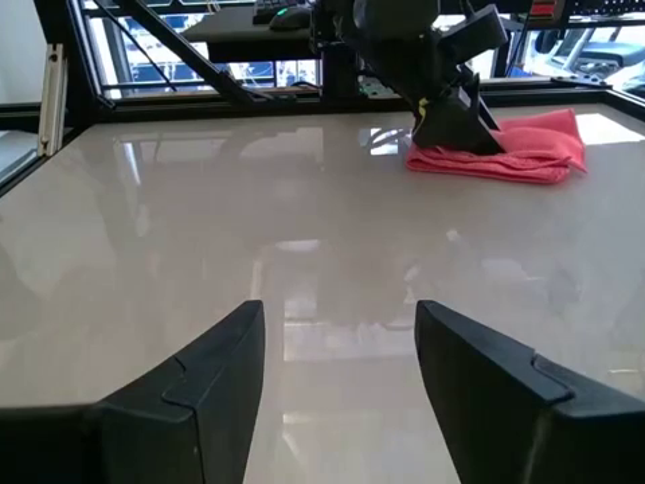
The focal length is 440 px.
With the spot at pixel 445,231 set to zero depth, the pink towel seen at 511,148 sits at 4 inches.
From where the picture was taken, the spot at pixel 278,104 is about 24 inches away.
Along the camera's viewing axis, the spot at pixel 387,360 is 9 inches out.
Measured in 3D, the distance from the pink towel seen at 511,148 to the spot at pixel 253,188 is 10 inches.
The Euclidean distance from the spot at pixel 278,104 to the spot at pixel 238,362 measures 22 inches.
The 3D distance between the spot at pixel 387,360 and the spot at pixel 7,141 comes to 22 inches.
